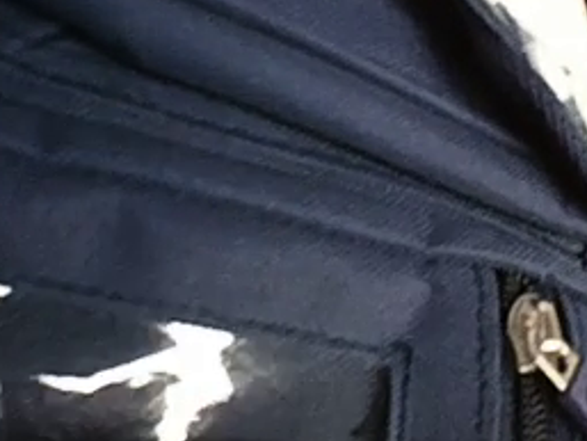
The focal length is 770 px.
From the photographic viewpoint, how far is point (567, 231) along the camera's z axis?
0.141 metres

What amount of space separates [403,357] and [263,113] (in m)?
0.043

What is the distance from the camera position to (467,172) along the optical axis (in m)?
0.125

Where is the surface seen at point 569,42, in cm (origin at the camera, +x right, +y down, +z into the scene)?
(6.3, -3.9, 16.2)

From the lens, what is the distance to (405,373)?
0.381ft

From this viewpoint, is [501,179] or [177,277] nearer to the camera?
[177,277]

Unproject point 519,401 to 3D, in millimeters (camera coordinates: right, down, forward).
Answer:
(38, 30, 122)

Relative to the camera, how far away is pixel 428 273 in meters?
0.123

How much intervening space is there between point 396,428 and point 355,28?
62 millimetres

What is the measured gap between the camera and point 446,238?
12.6 cm

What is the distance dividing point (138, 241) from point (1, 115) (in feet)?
0.080

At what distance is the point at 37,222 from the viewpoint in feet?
0.304

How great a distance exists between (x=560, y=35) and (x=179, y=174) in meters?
0.100

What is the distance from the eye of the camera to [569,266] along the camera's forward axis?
5.51 inches

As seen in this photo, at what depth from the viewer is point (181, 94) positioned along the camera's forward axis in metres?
0.105

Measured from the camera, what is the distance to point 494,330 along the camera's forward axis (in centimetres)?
12.6

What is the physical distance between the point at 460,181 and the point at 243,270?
4.1 centimetres

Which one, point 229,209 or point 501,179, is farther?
point 501,179

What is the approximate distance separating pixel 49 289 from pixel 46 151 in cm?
1.8

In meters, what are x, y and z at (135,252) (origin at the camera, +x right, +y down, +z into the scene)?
(-0.020, 0.004, 0.098)

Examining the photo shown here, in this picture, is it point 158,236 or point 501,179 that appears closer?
point 158,236
